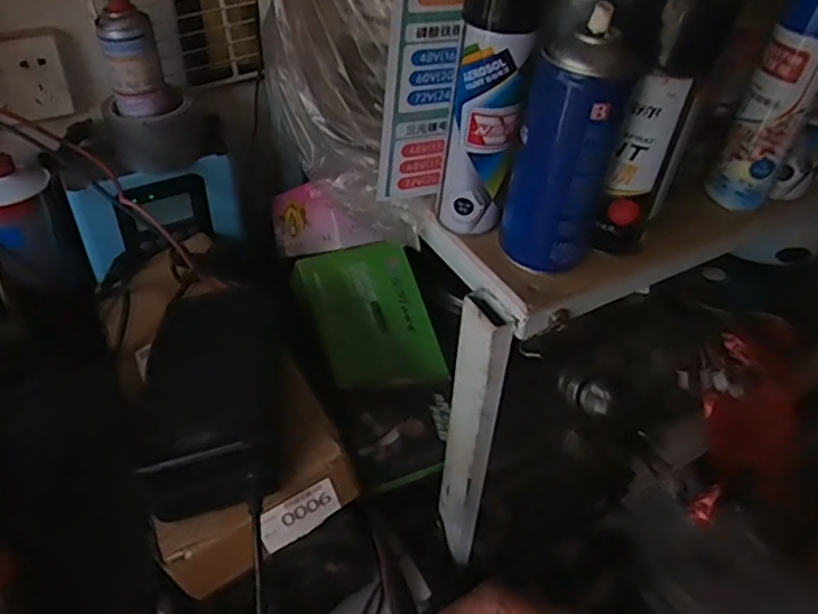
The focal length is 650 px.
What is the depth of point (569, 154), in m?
0.420
